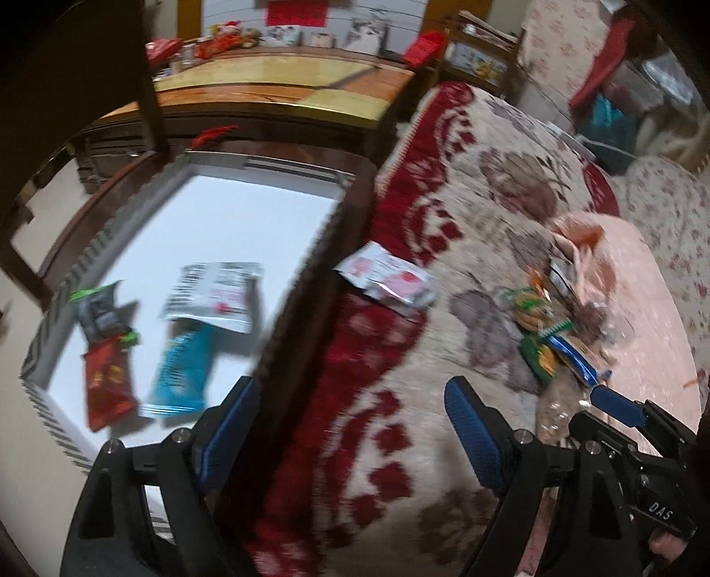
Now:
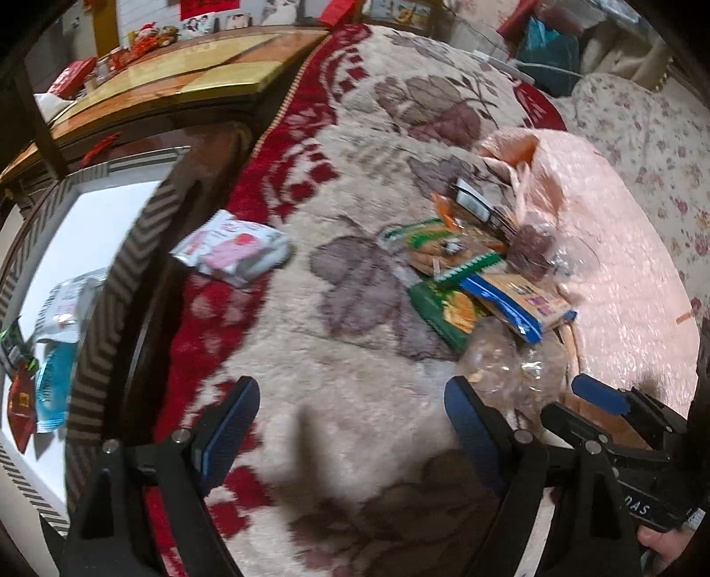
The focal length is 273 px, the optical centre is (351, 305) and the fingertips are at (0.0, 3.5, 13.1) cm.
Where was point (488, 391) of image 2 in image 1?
[558, 417]
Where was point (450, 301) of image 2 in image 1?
[542, 351]
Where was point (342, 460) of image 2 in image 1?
[467, 459]
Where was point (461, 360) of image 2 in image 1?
[544, 394]
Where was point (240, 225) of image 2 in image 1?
[401, 262]
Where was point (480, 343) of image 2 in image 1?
[558, 384]
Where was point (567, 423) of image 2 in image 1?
[597, 432]
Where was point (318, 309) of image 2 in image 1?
[465, 344]
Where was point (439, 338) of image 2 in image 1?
[534, 377]
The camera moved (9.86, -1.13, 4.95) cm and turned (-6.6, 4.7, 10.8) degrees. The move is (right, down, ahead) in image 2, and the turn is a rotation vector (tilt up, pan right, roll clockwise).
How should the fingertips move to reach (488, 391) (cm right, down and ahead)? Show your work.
Match in image 1: (558, 417)
Lens distortion: too large to triangulate
Depth by eye ≈ 14.5 cm
Right of the camera ≈ 8.3 cm
Down from the camera ≈ 5.2 cm
From the fingertips = (right, down, depth) - fingertips = (8.3, 5.2, 14.5) - (0.0, 3.5, 13.1) = (8.3, 1.7, 1.4) cm
Between the fingers? no
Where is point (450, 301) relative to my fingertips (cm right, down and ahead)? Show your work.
Match in image 1: (542, 351)
Lens distortion: too large to triangulate
Depth by eye ≈ 17.5 cm
Right of the camera ≈ 6.7 cm
Down from the camera ≈ -0.3 cm
From the fingertips = (right, down, depth) - fingertips = (6.7, -0.3, 17.5) - (0.0, 3.5, 13.1) = (6.7, -3.8, 4.4) cm
Between the fingers? no
